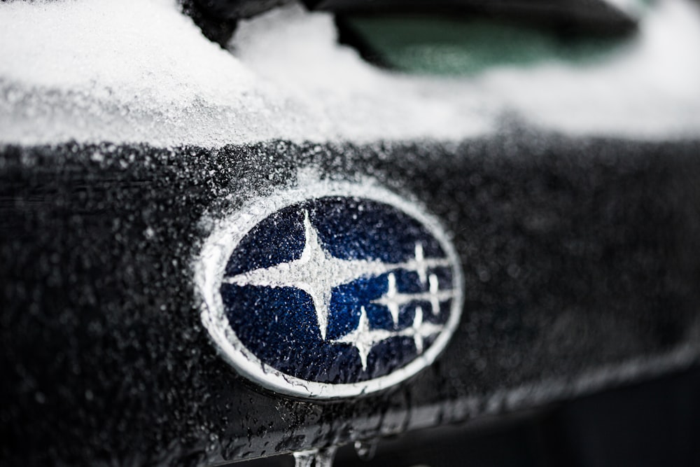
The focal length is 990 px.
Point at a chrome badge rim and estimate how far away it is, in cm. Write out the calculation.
Position in the image: (318, 290)
Edges: (196, 276), (460, 305)
Apparent span = √((460 - 196)² + (305 - 276)²) = 266 px
Actual span ≈ 11.5 cm
Distance = focal length × actual span / apparent span = 990 × 11.5 / 266 = 42.8 cm
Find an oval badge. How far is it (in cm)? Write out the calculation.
Position in the image: (330, 290)
Edges: (199, 292), (460, 288)
Apparent span = √((460 - 199)² + (292 - 288)²) = 261 px
Actual span ≈ 11.2 cm
Distance = focal length × actual span / apparent span = 990 × 11.2 / 261 = 42.5 cm
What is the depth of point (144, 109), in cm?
40.9
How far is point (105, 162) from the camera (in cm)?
39.6
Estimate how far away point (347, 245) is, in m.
0.434
